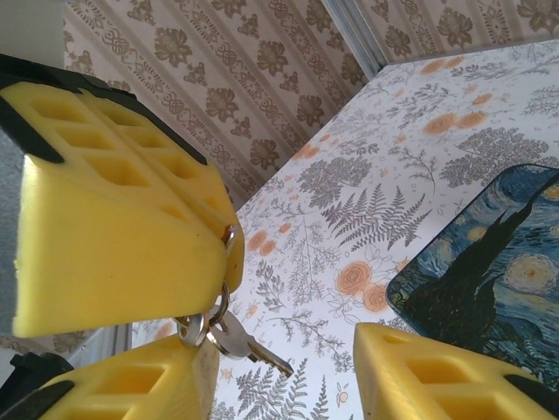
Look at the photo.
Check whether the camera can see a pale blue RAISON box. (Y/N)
N.
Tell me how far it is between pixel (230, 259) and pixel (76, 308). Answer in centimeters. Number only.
3
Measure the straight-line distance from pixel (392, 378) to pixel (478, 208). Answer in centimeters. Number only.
19
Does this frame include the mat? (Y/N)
Y.
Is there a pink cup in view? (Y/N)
N.
